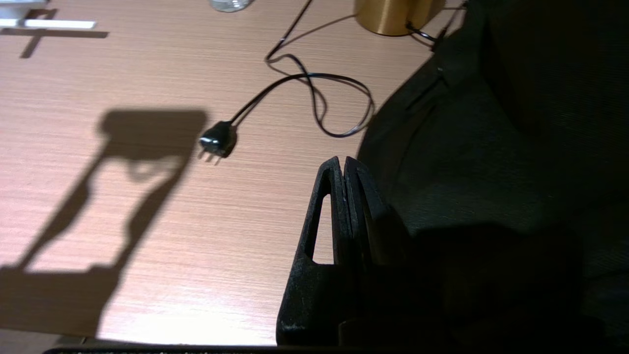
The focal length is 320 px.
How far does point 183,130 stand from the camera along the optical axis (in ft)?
1.342

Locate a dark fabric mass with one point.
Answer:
[491,148]

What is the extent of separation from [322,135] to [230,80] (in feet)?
0.525

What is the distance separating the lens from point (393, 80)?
0.458 meters

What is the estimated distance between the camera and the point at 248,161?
390mm

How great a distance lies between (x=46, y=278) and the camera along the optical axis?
32.0 centimetres

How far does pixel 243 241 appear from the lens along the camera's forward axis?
341 mm

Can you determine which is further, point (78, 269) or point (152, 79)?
point (152, 79)

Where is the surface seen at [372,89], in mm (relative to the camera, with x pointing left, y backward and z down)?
(-80, -450, -126)

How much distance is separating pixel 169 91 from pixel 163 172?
0.431 ft

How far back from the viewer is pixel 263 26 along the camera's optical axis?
20.04 inches

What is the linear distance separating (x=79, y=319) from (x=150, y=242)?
9.1 cm

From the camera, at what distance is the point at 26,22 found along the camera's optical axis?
0.473m

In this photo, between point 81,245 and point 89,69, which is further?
point 89,69

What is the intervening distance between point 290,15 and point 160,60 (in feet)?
0.718

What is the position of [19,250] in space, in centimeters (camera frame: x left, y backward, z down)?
(31.5, -33.3, 7.7)

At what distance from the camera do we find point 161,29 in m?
0.502

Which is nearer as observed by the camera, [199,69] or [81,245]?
[81,245]
